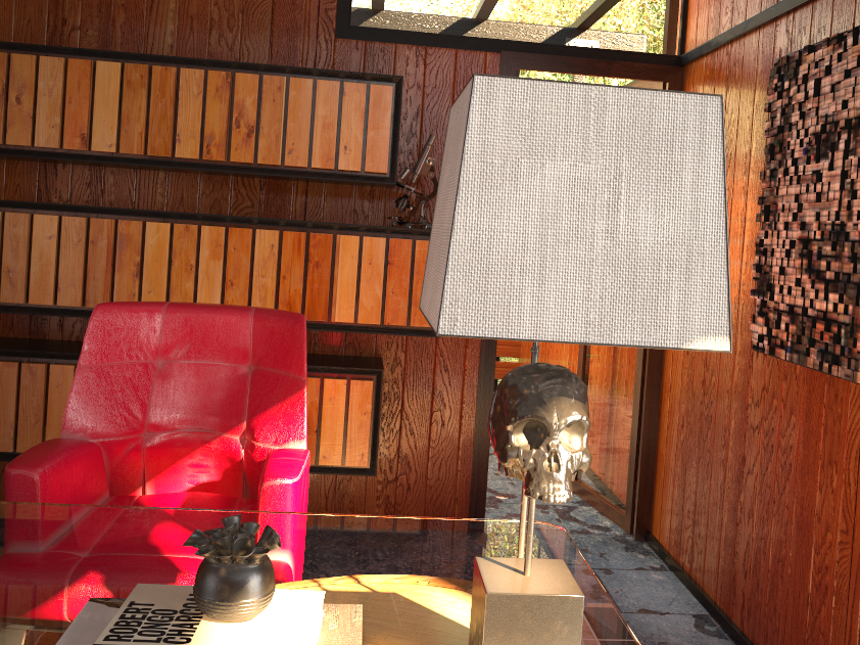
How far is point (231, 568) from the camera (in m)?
1.07
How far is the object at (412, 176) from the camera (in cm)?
335.8
